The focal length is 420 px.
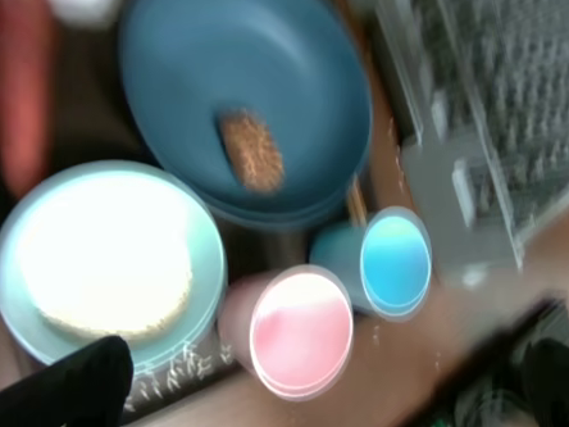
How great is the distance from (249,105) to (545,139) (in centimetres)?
44.3

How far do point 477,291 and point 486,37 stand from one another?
33.5cm

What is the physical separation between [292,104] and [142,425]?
276 millimetres

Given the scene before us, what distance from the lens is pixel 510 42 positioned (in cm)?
55.2

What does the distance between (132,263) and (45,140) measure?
9.2cm

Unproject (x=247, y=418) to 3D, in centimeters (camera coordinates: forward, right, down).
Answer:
(33.1, -2.8, 16.1)

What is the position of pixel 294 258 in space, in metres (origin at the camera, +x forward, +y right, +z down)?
(0.363, 0.009, 0.039)

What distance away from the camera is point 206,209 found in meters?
0.278

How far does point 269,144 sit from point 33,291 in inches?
7.21

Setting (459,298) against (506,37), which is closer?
(459,298)

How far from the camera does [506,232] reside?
38.0cm

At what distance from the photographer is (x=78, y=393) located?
0.080 m

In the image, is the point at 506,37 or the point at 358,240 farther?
the point at 506,37

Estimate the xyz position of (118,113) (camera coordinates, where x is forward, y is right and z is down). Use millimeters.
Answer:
(303, -114, -70)

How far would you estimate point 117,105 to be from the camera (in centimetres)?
30.4

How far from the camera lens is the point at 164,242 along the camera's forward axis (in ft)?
0.952

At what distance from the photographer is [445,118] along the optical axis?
397 millimetres

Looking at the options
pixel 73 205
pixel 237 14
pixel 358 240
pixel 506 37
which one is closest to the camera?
pixel 73 205

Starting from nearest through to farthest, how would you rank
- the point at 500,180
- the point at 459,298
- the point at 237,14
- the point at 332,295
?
1. the point at 332,295
2. the point at 237,14
3. the point at 500,180
4. the point at 459,298

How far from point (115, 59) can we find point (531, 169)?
1.726 ft

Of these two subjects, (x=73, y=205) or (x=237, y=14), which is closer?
(x=73, y=205)

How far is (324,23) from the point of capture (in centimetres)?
35.3

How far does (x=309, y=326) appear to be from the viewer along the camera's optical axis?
29.0cm
